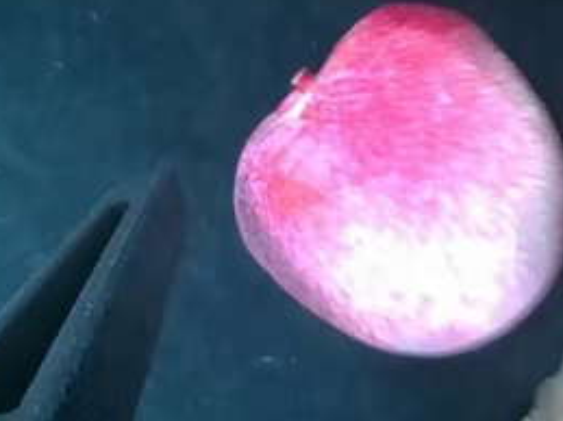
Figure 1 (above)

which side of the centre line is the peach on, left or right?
right
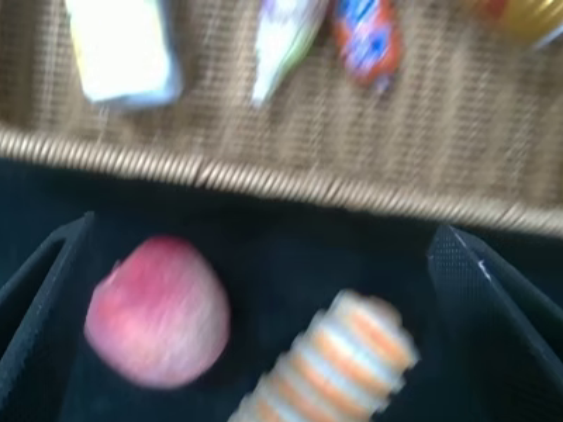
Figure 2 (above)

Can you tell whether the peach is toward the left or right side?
left
